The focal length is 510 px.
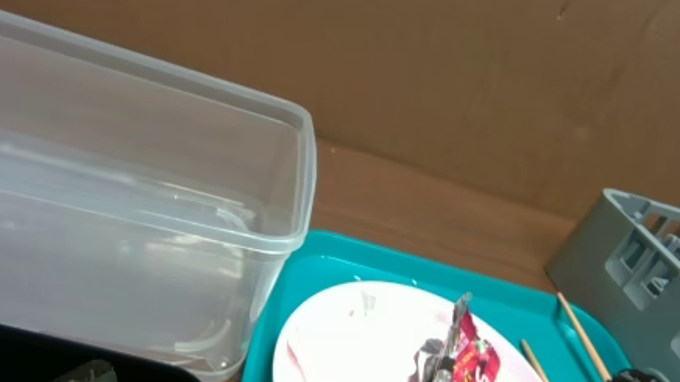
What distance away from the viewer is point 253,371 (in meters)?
0.280

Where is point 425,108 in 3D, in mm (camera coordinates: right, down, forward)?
(101, -97, 597)

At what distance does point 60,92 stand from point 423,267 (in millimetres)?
304

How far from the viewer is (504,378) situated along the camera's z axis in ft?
1.106

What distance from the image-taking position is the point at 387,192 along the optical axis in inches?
21.68

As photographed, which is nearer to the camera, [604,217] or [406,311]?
[406,311]

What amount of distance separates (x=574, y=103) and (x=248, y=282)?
49.2 cm

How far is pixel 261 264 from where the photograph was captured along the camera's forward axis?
238 mm

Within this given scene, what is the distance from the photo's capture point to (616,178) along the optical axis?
636 millimetres

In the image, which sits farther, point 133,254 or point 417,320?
point 417,320

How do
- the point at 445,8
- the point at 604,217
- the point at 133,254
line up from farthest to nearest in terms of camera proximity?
the point at 445,8, the point at 604,217, the point at 133,254

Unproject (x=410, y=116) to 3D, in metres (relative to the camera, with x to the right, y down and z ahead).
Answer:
(0.085, -0.088, 0.602)

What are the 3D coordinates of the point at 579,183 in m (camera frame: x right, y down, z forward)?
(0.310, -0.010, 0.639)

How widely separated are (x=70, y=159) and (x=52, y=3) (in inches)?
10.32

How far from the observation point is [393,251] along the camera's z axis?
41.8 centimetres

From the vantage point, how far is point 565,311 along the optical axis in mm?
428

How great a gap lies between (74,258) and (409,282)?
257mm

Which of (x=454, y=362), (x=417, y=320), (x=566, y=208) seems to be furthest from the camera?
(x=566, y=208)

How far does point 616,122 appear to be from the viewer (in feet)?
1.966

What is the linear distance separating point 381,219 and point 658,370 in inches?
10.46

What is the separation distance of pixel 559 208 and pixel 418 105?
0.794 feet

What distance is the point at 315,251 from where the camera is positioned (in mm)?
403

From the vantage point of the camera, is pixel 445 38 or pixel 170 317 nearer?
pixel 170 317
